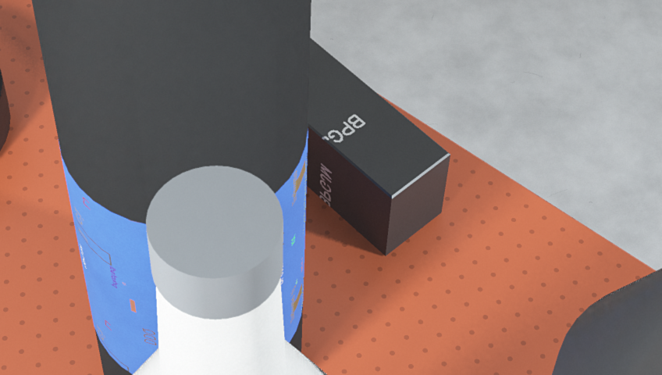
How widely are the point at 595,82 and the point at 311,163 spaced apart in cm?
101.1

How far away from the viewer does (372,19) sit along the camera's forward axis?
1690mm

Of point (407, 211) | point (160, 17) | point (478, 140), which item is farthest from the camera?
point (478, 140)

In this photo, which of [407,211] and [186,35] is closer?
[186,35]

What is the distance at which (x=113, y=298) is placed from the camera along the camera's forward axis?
55.4cm

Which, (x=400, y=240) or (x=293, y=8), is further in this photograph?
(x=400, y=240)

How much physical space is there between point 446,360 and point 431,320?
2.1 cm

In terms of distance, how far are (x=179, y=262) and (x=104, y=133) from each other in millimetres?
157

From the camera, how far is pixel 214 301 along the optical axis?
0.323 m

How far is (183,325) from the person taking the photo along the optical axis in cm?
33.6

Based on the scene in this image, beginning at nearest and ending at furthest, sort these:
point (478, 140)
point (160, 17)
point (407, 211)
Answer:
point (160, 17)
point (407, 211)
point (478, 140)

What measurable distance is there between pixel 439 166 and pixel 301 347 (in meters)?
0.101

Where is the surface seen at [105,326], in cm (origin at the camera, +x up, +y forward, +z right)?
(-5.5, 58.2, -8.8)

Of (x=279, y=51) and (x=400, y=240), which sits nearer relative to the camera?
(x=279, y=51)

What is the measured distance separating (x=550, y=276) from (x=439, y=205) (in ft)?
0.199

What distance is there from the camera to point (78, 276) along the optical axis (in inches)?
26.38

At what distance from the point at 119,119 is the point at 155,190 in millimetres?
35

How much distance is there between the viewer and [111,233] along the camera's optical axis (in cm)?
51.4

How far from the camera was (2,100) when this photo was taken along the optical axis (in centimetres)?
69.5

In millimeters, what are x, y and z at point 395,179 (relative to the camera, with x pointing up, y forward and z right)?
(4, 649, 28)

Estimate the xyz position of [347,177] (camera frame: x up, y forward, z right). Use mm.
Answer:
(4, 665, 7)

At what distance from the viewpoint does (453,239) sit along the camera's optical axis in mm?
688

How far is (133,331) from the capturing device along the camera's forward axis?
0.565 metres
